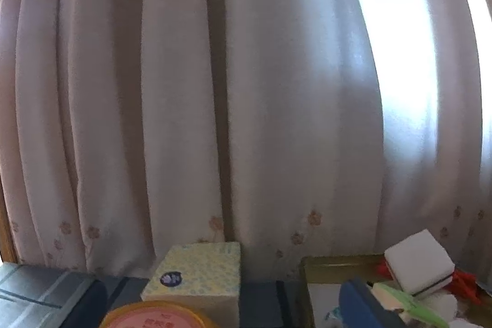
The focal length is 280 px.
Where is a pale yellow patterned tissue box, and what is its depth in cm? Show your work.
Pixel: (196, 275)
Endpoints: (145, 287), (239, 289)
Size in the image = √((239 - 145)² + (289 - 287)²) = 94 px
True size ≈ 9.1 cm
Depth = focal length × true size / size in the image = 280 × 9.1 / 94 = 27.1 cm
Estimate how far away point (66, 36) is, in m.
0.293
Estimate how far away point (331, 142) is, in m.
0.306
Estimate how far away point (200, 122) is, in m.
0.314
